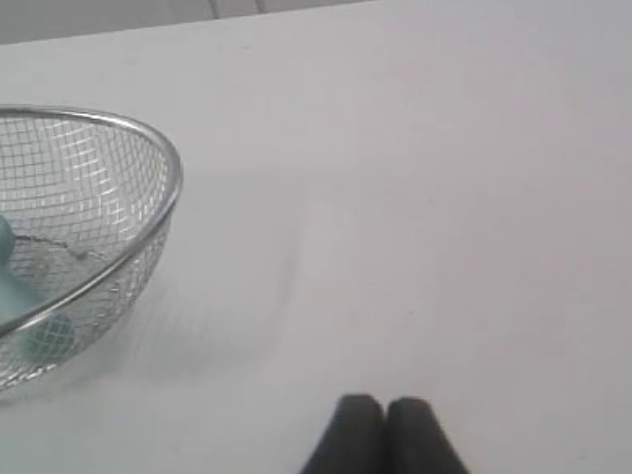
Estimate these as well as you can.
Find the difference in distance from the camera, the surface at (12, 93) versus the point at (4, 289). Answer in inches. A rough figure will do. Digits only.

11

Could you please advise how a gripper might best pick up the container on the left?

Grip it gently by the rim.

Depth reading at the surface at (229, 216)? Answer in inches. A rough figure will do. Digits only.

18

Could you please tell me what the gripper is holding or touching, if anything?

Nothing that can be seen.

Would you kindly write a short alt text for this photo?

Wire mesh basket on a white surface.

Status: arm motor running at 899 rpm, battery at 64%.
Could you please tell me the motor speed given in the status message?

The arm motor is running at 899 rpm.

